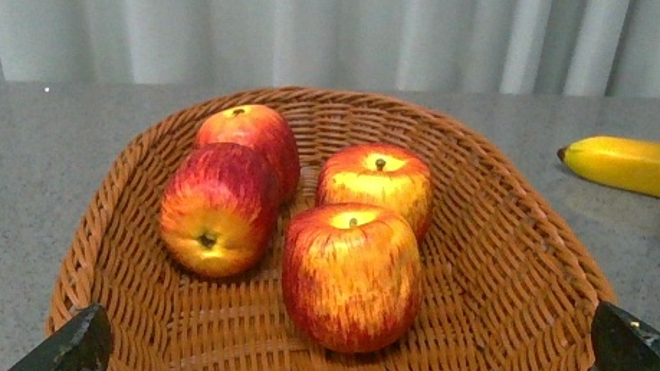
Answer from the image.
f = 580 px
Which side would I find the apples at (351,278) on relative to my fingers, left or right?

right

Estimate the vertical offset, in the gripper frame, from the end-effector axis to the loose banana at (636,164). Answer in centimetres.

down: 13.3 centimetres

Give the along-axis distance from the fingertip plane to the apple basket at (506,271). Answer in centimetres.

approx. 16.0 centimetres

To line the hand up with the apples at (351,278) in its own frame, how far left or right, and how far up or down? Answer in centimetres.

right: 1.9 centimetres and down: 9.1 centimetres

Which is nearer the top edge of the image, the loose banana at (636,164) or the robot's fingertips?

the loose banana at (636,164)

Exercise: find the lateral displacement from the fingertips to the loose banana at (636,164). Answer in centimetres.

right: 26.0 centimetres

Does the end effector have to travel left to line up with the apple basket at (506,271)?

nope

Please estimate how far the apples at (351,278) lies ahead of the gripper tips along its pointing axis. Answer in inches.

approx. 4.9 inches

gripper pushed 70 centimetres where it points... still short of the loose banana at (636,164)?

nope

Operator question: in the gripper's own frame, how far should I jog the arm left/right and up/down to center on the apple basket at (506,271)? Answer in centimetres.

right: 10.4 centimetres and down: 11.5 centimetres

